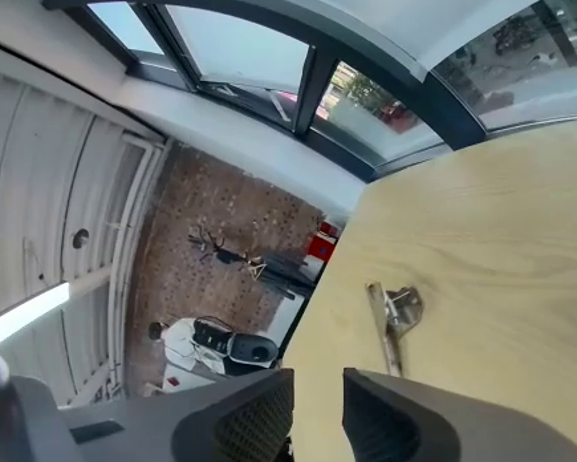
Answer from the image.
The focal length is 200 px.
- Along the viewing direction, how far away is the point at [138, 198], in cm?
- 231 centimeters
- Seen from the camera, which is farther off, the point at [362, 149] or the point at [211, 229]?
- the point at [211, 229]
- Compute the depth of the point at [183, 345] in camera coordinates. Give it in cm.
- 158 centimeters
- Can you tell how far the point at [309, 339] is from the camera, in cm?
- 47 centimeters
- Distance of the point at [247, 175] from the lens, in cm?
- 271 centimeters
- How far back from the lens is the point at [456, 128], in cm?
- 56 centimeters
- What's the spatial distance between the point at [362, 149] and the point at [309, 339], in cm?
- 148 centimeters
